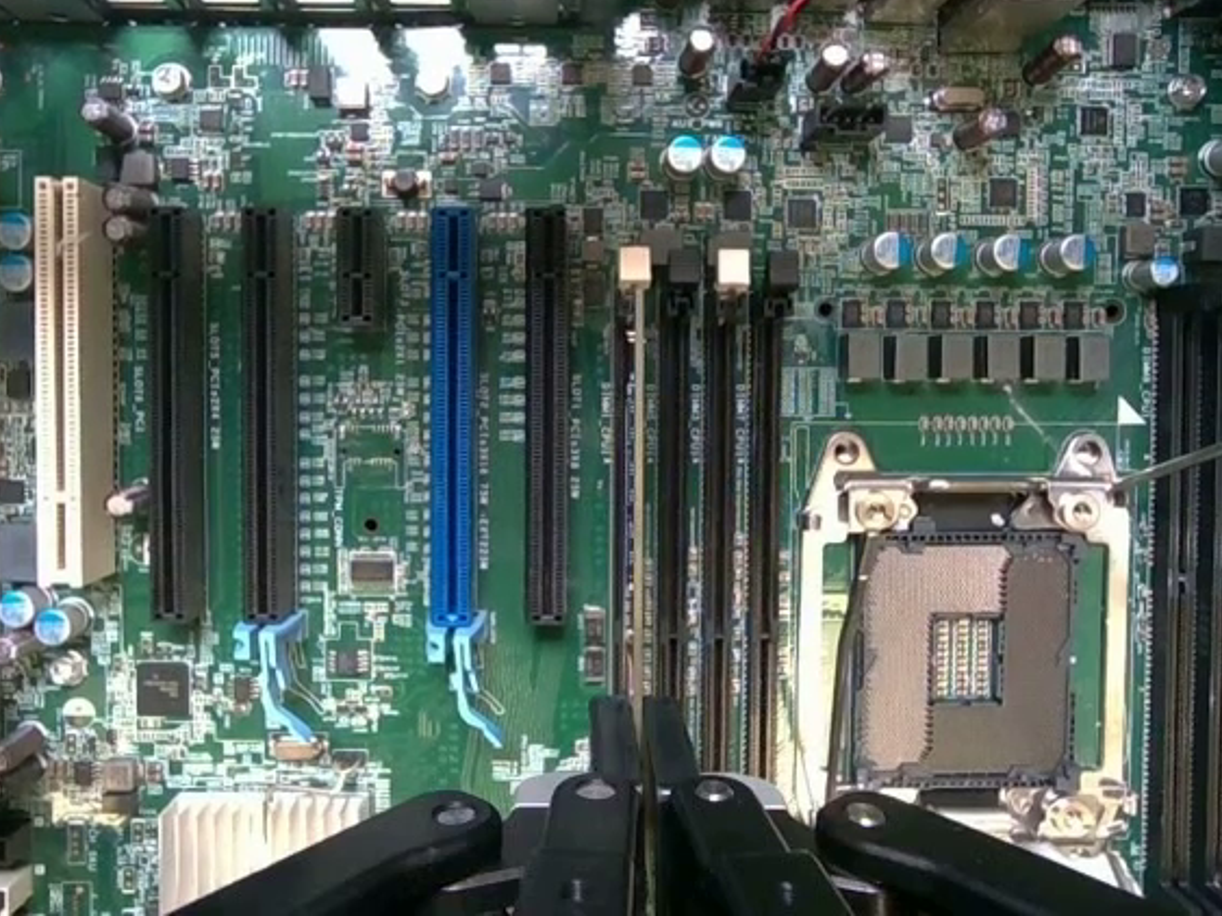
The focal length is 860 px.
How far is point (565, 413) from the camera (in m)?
0.19
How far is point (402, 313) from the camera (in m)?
0.19
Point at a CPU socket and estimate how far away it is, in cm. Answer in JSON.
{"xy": [953, 656], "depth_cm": 19.4}
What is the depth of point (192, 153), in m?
0.19
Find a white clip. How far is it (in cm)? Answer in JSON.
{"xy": [634, 263], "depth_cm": 17.4}
